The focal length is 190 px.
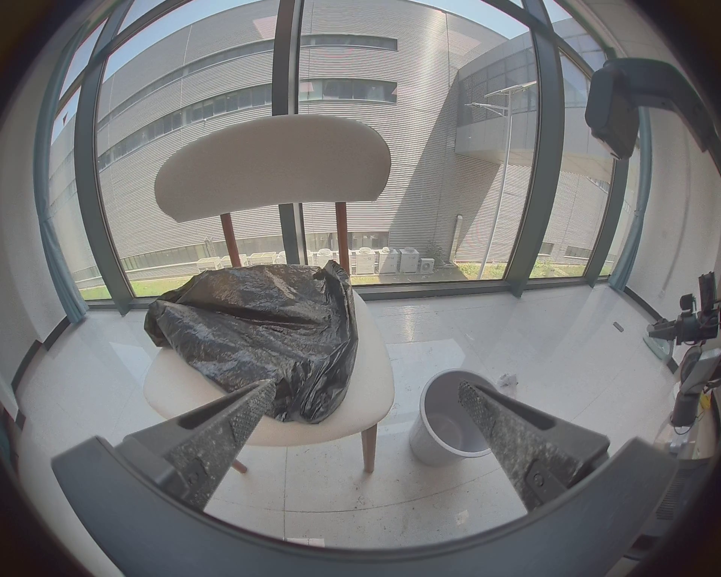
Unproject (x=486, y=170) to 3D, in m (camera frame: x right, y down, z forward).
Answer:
(0.727, -0.681, 0.904)

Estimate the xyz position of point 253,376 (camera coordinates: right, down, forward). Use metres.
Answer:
(-0.114, 0.094, 0.179)

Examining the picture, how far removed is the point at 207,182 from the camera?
0.957 feet

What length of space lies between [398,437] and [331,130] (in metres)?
0.804

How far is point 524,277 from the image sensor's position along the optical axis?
1.127 m

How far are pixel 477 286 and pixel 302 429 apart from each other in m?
1.362

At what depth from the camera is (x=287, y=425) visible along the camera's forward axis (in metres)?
0.184

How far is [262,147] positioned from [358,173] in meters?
0.196

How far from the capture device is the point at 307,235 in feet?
3.271

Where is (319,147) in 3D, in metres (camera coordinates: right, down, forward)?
(-0.076, -0.256, 0.303)

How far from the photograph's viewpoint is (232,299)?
10.85 inches

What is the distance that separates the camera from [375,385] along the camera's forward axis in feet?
0.773

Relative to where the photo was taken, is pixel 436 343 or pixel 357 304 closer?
pixel 357 304

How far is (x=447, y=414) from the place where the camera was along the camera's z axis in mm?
542

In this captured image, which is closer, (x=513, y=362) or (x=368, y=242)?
(x=513, y=362)

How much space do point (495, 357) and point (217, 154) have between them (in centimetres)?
118.0

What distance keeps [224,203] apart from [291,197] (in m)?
0.148

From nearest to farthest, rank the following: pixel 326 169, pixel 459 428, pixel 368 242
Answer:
1. pixel 326 169
2. pixel 459 428
3. pixel 368 242

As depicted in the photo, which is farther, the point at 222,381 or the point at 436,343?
the point at 436,343

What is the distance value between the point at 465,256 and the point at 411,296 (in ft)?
1.497

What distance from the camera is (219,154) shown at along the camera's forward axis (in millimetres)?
277

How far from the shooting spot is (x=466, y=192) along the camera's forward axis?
0.964 metres

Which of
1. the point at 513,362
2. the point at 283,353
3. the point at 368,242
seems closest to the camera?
the point at 283,353
